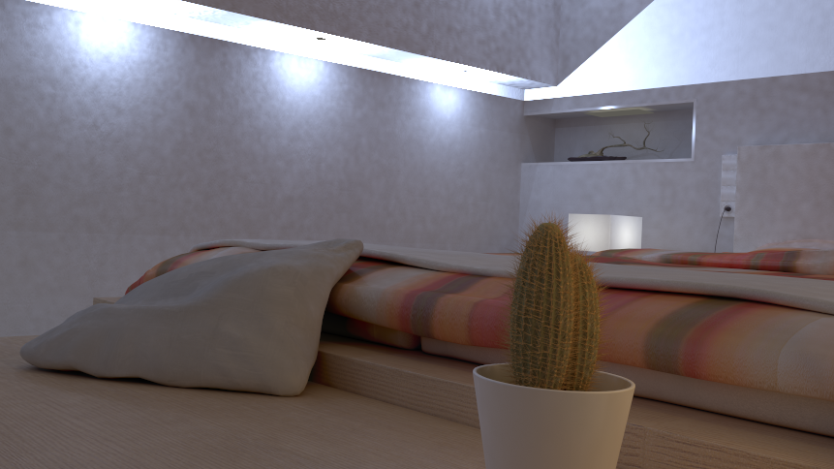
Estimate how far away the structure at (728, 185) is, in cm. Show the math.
Edge pixels: (729, 154), (727, 216)
Actual size ≈ 28.8 cm
Apparent size = √((729 - 727)² + (216 - 154)²) = 62 px
Focal length ≈ 860 px
Depth = focal length · actual size / apparent size = 860 · 28.8 / 62 = 399.5 cm
